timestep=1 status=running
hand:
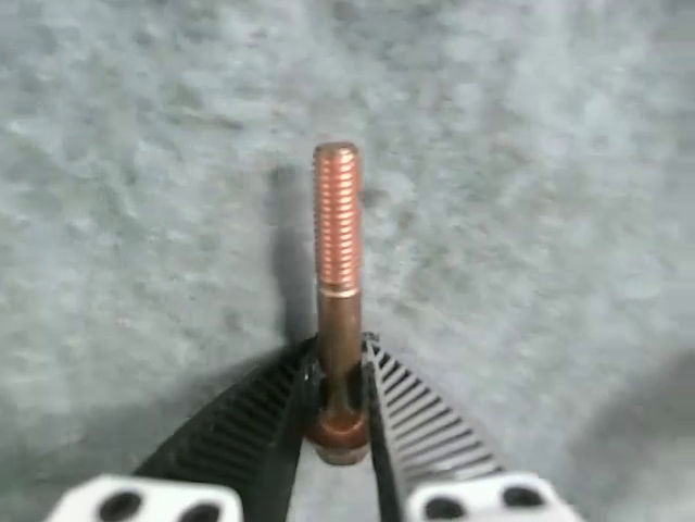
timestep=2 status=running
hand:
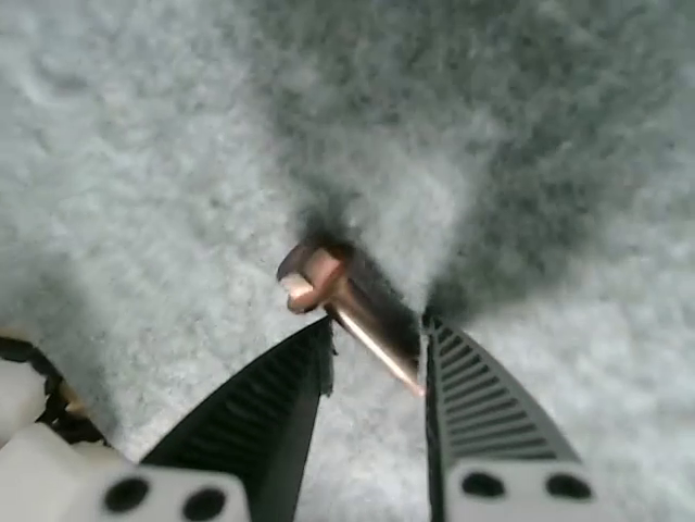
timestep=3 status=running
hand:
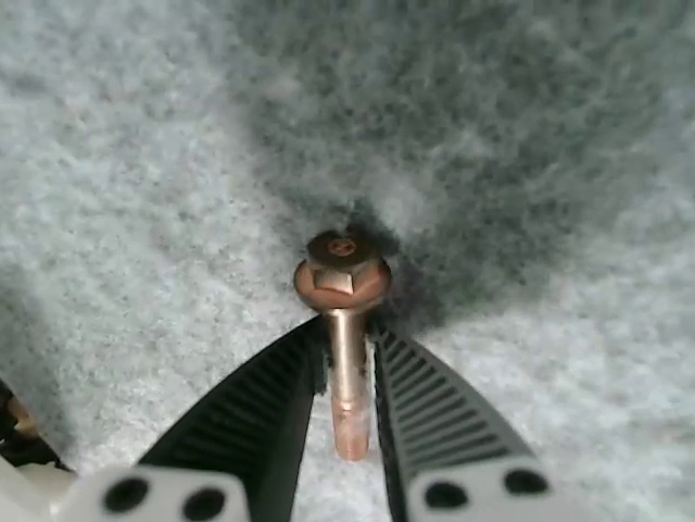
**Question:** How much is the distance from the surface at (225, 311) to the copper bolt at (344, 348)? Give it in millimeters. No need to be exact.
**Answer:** 40 mm

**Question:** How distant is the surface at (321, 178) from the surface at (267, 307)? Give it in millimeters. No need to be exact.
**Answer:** 43 mm

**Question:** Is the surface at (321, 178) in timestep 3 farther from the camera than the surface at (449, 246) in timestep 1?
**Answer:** No

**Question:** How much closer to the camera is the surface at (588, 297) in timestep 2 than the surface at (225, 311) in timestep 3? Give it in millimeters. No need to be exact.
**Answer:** 23 mm

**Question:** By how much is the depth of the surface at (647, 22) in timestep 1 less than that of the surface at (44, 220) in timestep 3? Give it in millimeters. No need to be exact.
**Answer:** 21 mm

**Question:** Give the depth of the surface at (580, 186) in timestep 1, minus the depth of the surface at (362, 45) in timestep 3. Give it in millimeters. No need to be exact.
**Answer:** 40 mm

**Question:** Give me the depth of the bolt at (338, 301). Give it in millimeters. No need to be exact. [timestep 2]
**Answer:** 120 mm

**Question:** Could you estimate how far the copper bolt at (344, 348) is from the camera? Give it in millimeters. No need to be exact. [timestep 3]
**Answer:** 114 mm

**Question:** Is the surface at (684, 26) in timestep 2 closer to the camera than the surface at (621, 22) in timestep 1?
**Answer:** Yes

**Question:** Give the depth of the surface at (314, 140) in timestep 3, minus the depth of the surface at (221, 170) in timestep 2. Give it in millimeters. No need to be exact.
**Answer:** -21 mm

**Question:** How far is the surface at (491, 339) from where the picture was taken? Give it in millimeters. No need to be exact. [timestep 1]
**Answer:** 144 mm

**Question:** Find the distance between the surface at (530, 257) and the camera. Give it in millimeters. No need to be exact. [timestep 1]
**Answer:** 135 mm

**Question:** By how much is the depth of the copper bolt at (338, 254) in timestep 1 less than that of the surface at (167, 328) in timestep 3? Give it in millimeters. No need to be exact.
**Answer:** 45 mm

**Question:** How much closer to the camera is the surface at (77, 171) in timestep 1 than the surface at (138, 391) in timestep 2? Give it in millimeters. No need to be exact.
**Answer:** 87 mm

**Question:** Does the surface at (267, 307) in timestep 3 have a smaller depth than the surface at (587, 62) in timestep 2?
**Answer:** No

